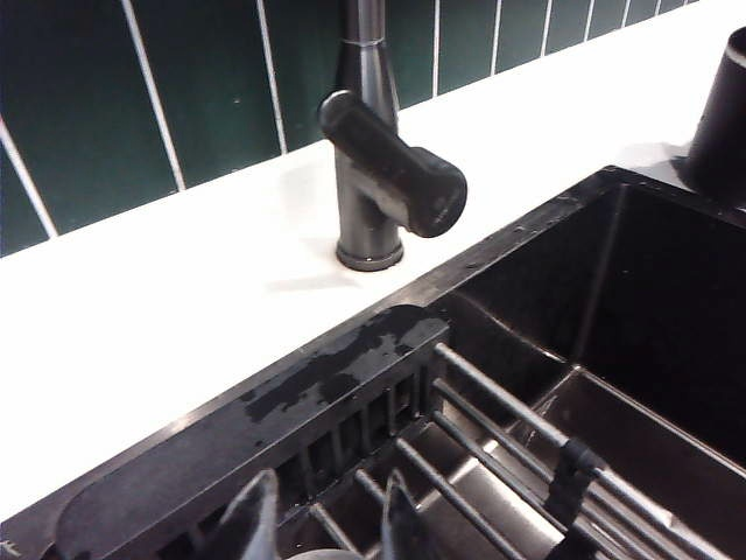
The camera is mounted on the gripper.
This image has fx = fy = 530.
Input: Work out how far left or right the mug located at [723, 117] is from the claw. Use cm. Round it.
Output: My estimate is 27 centimeters to the right.
Input: How much further along its pointing direction must the tool tip go to reach the level of the mug located at [723, 117] (cm)? Round it.
Output: I'd say 36 centimeters.
